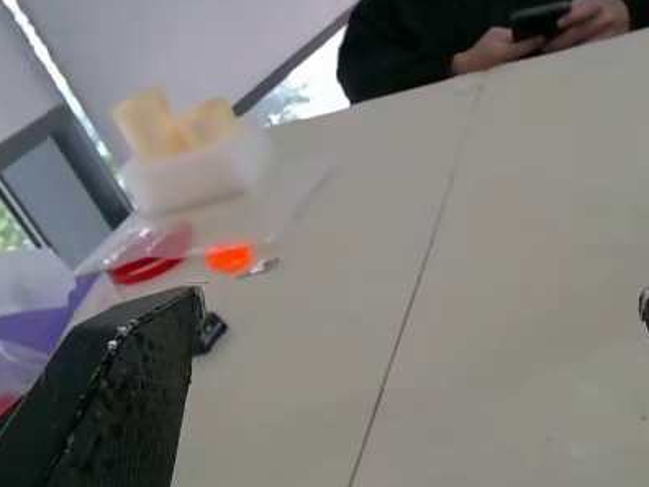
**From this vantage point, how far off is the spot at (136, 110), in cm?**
62.9 centimeters

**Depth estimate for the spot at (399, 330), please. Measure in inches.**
13.9 inches

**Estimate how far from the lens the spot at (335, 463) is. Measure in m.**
0.290 meters

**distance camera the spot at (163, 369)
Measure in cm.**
8.3 centimeters

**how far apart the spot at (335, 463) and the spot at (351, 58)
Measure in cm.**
82.6 centimeters

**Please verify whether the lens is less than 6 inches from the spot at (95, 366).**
yes

